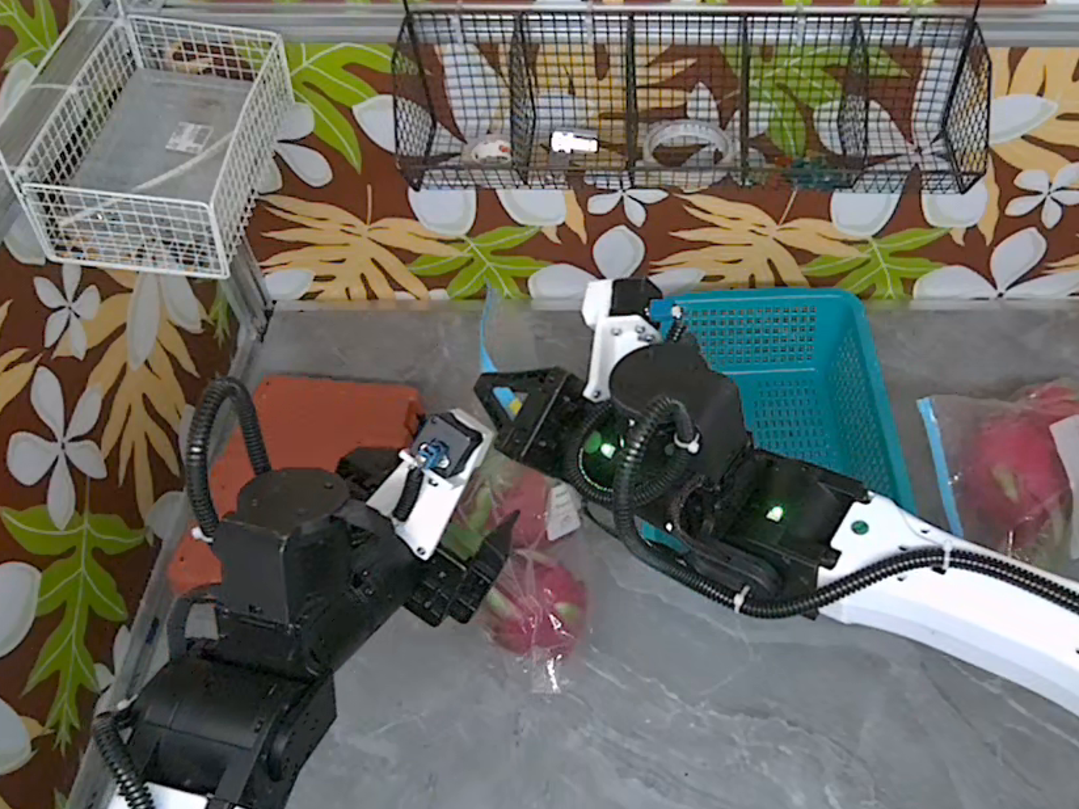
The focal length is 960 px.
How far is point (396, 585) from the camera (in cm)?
59.5
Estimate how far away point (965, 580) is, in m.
0.50
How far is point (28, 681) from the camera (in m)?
0.83
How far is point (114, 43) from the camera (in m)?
0.90
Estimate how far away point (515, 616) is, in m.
0.79
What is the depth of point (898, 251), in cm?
119.8
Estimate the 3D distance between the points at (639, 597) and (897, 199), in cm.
55.7
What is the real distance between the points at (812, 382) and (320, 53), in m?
0.65
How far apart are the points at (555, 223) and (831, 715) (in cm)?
64.7
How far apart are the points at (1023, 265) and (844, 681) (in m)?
0.60
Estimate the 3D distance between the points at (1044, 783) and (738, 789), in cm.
27.5
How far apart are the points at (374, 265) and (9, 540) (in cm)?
53.5
